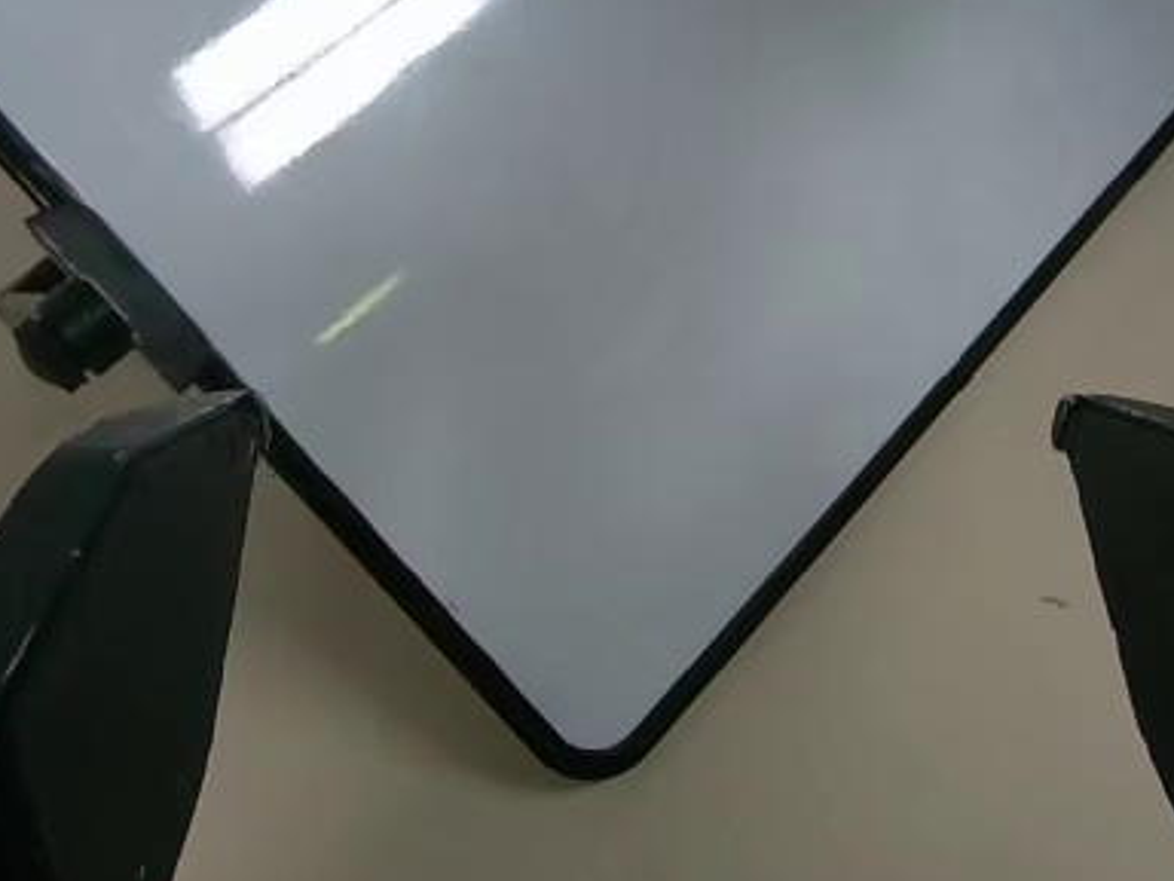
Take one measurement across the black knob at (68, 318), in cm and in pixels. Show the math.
Real size ~ 1.1 cm
Opposite edges: (23, 360), (97, 292)
Apparent size = sqrt((97 - 23)**2 + (360 - 292)**2) = 100 px
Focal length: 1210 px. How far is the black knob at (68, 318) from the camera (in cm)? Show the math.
Depth = focal length * real size / apparent size = 1210 * 1.1 / 100 = 13.3 cm
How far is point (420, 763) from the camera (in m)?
0.162
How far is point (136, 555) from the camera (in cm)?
7.4
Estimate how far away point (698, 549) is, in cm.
16.1
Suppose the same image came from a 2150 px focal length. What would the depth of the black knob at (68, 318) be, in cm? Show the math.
Depth = focal length * real size / apparent size = 2150 * 1.1 / 100 = 23.6 cm
